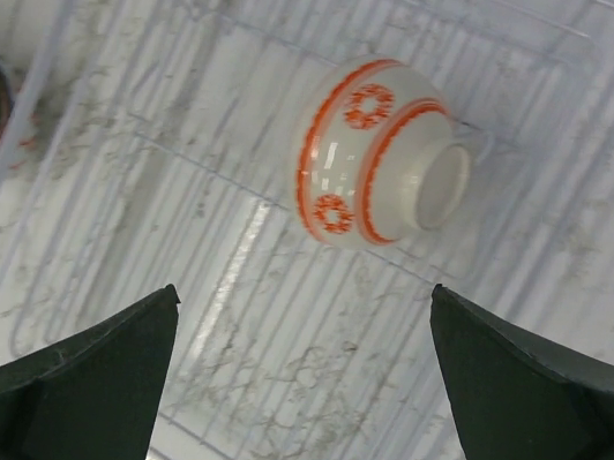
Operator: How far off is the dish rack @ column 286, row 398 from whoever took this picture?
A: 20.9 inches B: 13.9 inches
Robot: B
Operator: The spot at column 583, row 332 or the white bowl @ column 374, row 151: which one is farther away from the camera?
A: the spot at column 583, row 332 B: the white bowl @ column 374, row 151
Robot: A
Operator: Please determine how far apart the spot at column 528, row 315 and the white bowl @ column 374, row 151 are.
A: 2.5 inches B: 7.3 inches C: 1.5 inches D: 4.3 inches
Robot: B
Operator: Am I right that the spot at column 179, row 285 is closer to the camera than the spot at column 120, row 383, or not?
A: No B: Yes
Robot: A
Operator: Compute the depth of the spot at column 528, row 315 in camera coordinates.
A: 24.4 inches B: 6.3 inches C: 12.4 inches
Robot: C
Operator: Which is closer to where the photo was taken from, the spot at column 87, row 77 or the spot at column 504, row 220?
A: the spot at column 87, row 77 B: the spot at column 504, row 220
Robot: B
